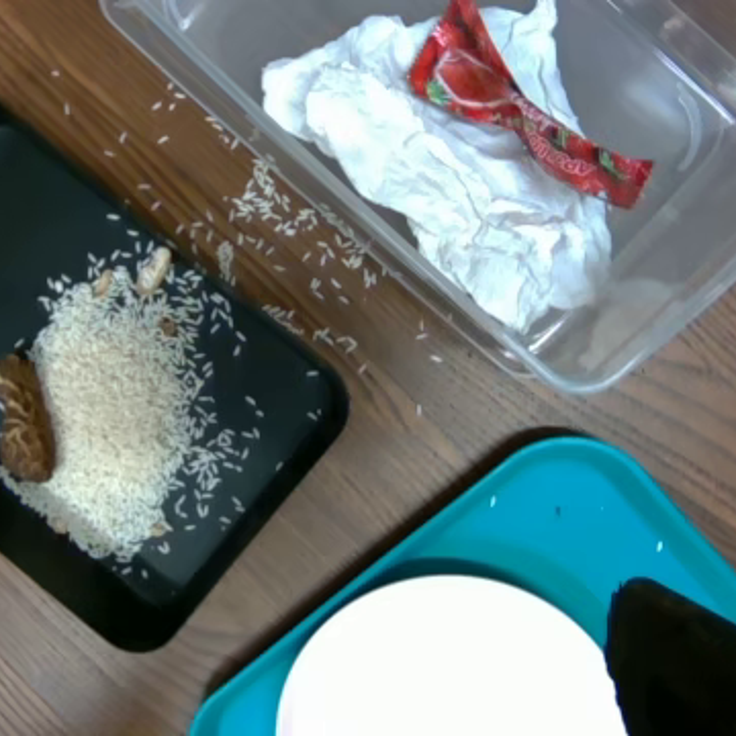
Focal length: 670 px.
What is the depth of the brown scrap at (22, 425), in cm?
36.4
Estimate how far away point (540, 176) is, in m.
0.313
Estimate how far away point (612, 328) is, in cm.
29.6
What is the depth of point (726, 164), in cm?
33.5
